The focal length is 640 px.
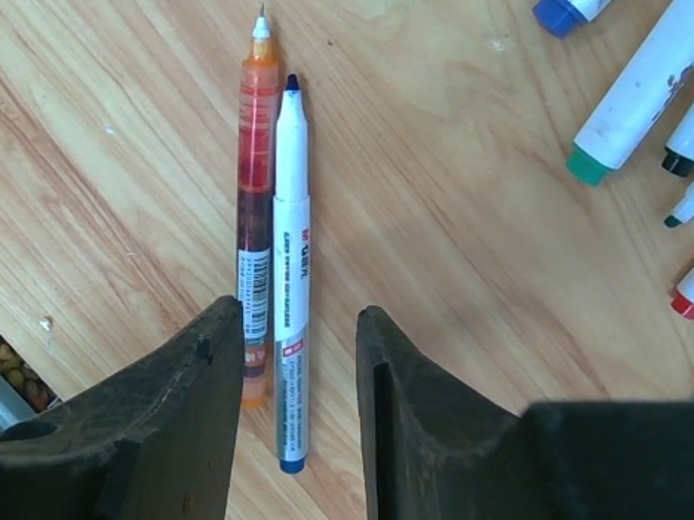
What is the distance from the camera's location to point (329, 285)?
19.1 cm

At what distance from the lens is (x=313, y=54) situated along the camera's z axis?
0.524ft

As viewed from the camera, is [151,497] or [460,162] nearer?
[151,497]

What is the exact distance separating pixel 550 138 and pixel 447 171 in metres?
0.03

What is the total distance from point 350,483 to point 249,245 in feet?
0.34

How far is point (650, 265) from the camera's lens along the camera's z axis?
0.18 meters

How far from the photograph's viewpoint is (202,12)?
158 millimetres

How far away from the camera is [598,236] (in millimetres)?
174

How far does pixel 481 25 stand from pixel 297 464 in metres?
0.15

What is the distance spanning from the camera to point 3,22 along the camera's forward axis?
165 mm

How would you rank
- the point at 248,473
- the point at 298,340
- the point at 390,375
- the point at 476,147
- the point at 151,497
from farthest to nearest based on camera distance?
the point at 248,473, the point at 298,340, the point at 476,147, the point at 390,375, the point at 151,497

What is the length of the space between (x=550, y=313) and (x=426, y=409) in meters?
0.11

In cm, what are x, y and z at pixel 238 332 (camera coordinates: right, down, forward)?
(-2.4, 1.6, 14.0)

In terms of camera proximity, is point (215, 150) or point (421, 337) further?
point (421, 337)

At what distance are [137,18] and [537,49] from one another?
0.10m

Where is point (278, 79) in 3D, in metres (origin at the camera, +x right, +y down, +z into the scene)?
(-0.018, -0.046, 0.160)

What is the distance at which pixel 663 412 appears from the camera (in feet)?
0.12

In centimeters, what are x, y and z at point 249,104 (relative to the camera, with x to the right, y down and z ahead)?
(-2.5, -4.0, 16.0)

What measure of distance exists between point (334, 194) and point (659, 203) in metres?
0.09

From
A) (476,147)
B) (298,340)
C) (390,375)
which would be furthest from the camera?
(298,340)

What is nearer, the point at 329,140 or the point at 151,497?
the point at 151,497

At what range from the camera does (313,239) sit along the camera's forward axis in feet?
0.60

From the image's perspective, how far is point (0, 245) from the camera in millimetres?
199
